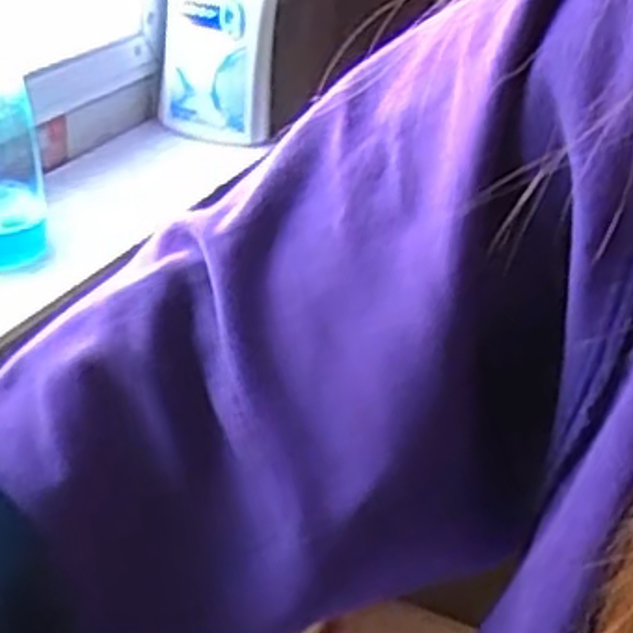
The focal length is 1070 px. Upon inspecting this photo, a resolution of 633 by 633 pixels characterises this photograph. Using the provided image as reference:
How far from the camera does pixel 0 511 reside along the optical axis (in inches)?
13.17

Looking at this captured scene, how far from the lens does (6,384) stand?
35.1cm

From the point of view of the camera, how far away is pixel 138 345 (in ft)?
1.064

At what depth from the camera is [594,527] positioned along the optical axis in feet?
0.824

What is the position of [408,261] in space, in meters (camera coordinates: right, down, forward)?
(0.023, -0.014, 0.270)

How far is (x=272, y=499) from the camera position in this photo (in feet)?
1.054

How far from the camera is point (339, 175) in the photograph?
0.290 metres

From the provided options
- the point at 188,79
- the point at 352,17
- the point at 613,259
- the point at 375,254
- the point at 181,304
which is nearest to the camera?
the point at 613,259

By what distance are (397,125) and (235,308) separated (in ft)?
0.225

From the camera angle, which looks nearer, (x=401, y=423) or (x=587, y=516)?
(x=587, y=516)

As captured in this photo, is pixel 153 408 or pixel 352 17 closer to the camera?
pixel 153 408

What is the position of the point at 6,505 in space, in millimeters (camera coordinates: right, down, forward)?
(-99, 60, 335)

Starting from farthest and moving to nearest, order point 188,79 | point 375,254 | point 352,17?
point 352,17, point 188,79, point 375,254

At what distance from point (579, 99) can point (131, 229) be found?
68.3 cm

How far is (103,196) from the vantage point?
89.7 cm

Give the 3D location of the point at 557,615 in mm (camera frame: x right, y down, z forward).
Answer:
(61, 76, 273)

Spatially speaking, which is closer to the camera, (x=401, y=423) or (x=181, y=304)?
(x=401, y=423)

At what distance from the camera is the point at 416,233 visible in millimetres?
268

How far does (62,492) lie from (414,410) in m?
0.121

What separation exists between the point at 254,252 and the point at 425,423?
0.223 feet

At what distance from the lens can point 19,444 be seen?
34.1 centimetres

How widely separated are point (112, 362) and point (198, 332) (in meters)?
0.028

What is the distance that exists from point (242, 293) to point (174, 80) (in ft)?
2.242
